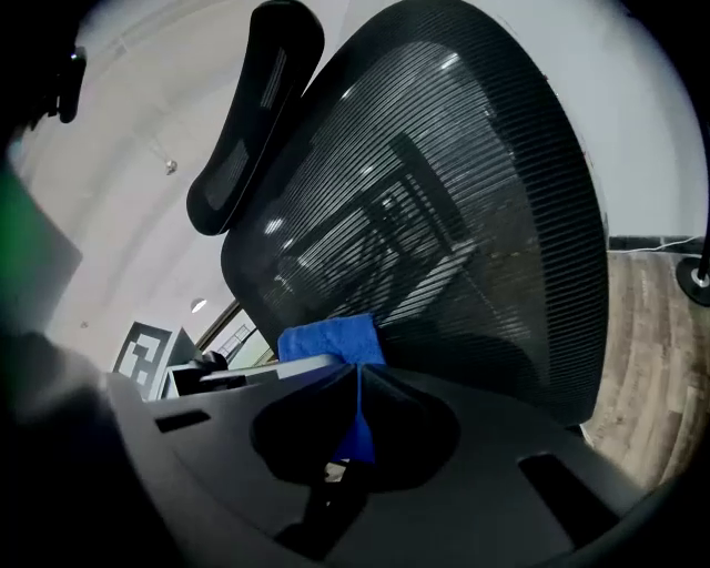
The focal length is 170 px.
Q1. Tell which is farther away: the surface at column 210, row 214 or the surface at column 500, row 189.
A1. My answer is the surface at column 210, row 214.

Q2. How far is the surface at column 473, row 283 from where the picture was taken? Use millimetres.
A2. Depth: 115 millimetres.

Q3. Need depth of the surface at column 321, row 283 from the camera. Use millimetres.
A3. Around 186 millimetres.

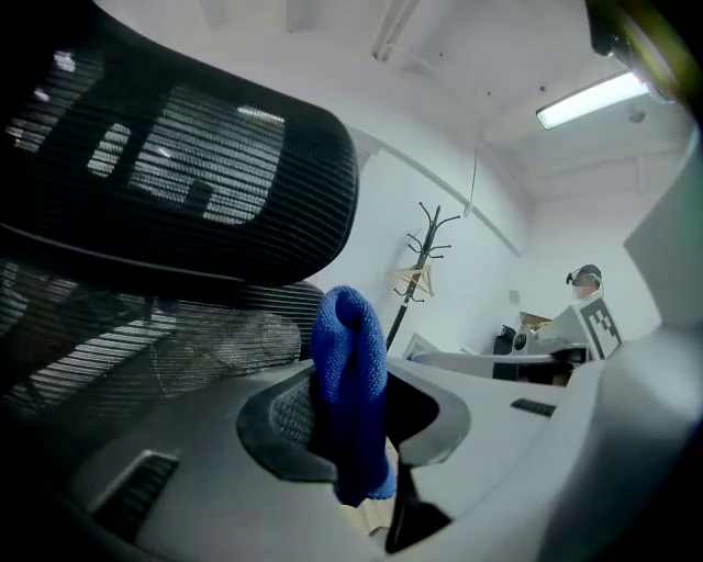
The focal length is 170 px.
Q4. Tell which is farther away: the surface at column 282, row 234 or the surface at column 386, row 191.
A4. My answer is the surface at column 386, row 191.

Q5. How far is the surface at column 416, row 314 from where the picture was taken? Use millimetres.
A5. Depth: 1422 millimetres.

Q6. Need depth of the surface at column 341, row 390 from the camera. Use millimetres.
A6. Around 76 millimetres.

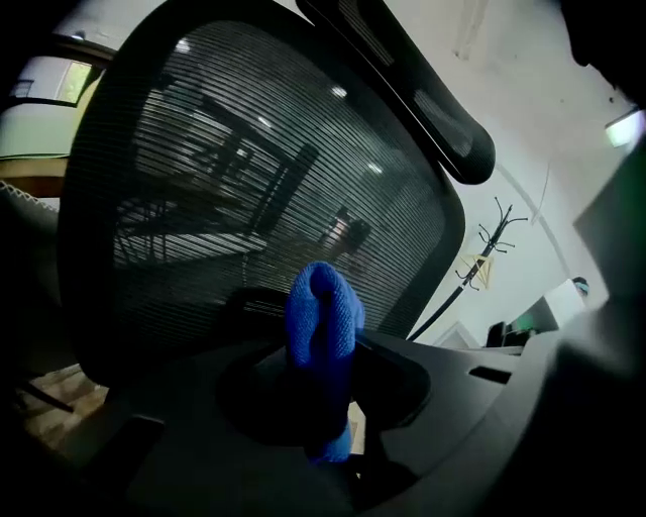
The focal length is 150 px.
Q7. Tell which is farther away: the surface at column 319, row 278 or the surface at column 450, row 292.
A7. My answer is the surface at column 450, row 292.

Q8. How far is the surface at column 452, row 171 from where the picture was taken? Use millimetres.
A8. Depth: 174 millimetres.

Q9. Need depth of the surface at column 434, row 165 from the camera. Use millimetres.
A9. Around 176 millimetres.

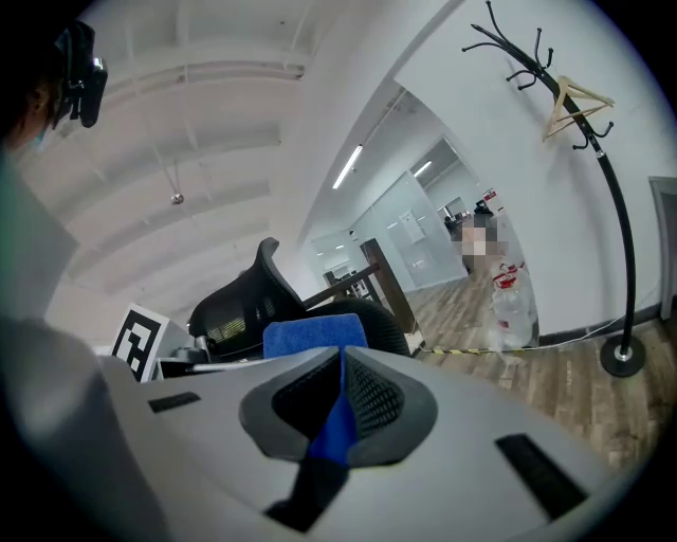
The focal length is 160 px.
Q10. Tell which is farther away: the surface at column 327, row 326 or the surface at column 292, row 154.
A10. My answer is the surface at column 292, row 154.

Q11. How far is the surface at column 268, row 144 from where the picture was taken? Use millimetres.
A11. Depth: 2193 millimetres.

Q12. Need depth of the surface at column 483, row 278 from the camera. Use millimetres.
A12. Around 2191 millimetres.

